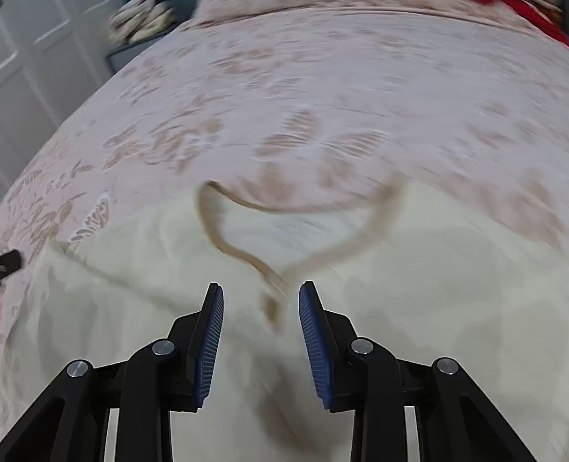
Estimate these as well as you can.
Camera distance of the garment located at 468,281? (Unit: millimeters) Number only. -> 175
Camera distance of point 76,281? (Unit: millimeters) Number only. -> 214
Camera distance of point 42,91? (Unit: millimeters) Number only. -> 866
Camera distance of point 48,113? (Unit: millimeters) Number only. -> 933
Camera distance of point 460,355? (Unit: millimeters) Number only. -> 159
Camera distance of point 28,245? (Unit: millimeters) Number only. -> 298
